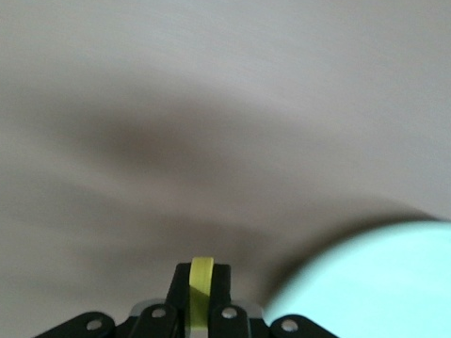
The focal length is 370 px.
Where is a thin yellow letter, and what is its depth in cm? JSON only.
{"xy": [200, 290], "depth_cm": 13.5}
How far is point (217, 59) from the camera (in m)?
0.191
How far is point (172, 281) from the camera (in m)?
0.142
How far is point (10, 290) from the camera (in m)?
0.205
